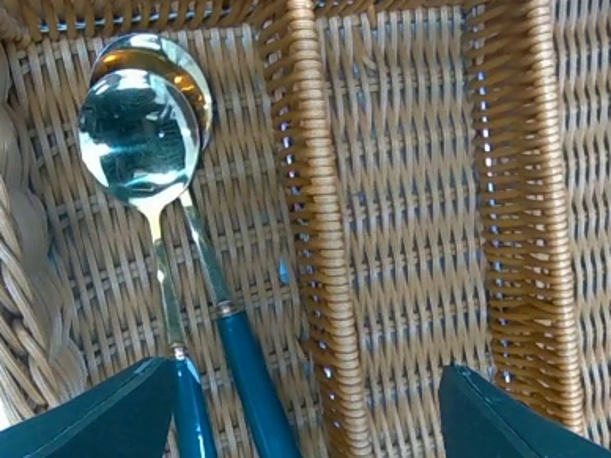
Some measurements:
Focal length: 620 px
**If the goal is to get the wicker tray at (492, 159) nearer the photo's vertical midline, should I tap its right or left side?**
right

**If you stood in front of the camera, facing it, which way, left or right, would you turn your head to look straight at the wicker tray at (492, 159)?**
left

